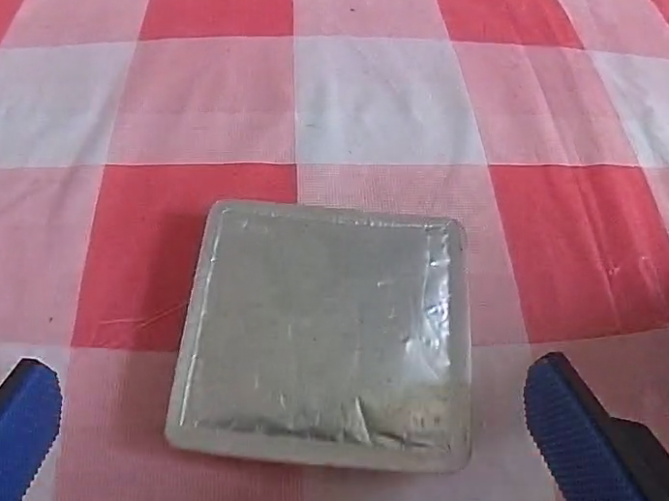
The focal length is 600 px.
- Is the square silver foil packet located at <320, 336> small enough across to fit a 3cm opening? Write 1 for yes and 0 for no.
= 0
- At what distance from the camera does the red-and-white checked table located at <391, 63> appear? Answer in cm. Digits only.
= 19
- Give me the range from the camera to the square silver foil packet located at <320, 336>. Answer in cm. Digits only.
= 13
